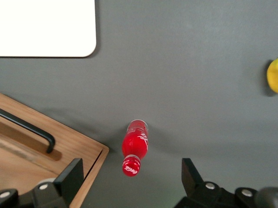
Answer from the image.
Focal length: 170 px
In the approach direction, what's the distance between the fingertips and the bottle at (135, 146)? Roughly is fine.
Something like 0.15 m.

